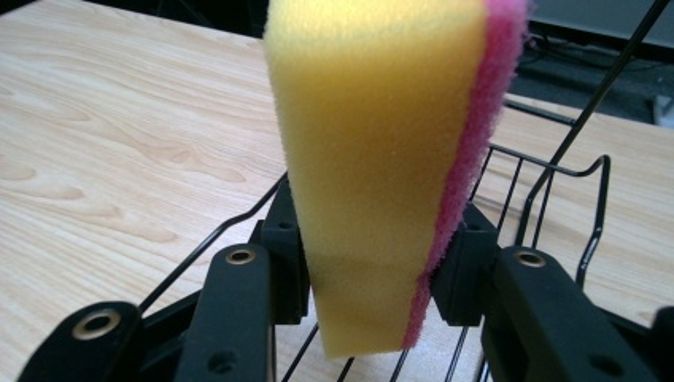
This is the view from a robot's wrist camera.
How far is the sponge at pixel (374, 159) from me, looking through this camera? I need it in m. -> 0.046 m.
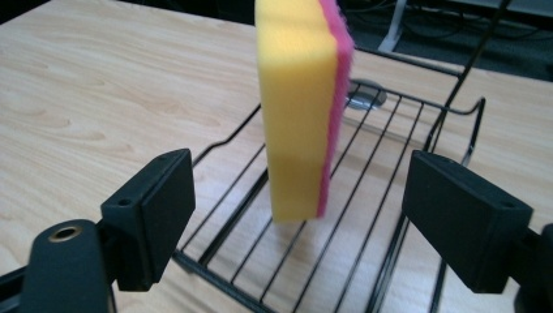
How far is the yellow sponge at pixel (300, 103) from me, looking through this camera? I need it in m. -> 0.096 m.
